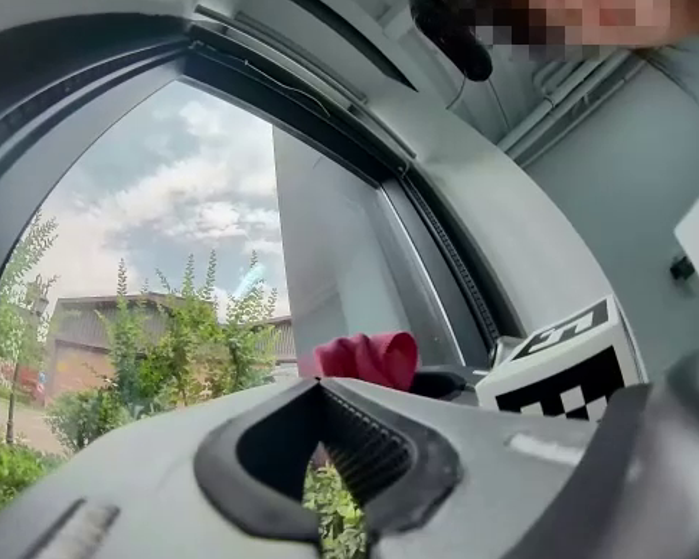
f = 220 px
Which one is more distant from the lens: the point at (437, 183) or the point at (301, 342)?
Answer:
point at (301, 342)
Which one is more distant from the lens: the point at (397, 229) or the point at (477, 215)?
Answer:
point at (397, 229)
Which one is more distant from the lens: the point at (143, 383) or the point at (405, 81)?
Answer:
point at (143, 383)
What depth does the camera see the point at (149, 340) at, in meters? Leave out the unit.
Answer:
1.554
